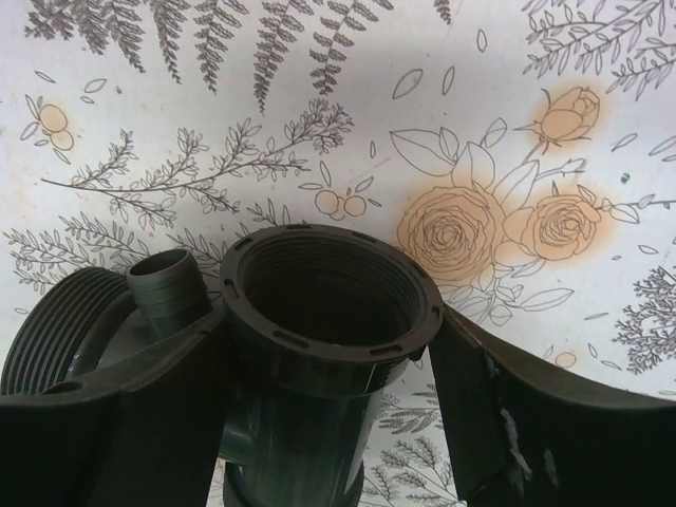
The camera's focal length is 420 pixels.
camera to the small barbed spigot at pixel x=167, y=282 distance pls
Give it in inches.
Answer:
about 5.2 inches
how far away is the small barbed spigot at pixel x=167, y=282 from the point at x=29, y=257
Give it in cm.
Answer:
about 8.8 centimeters
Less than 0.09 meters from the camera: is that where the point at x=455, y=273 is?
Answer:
no
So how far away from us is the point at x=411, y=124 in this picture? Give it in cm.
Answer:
about 14.3 centimeters
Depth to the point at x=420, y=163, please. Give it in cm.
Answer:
about 14.8 centimeters
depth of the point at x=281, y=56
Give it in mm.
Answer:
about 138 millimeters
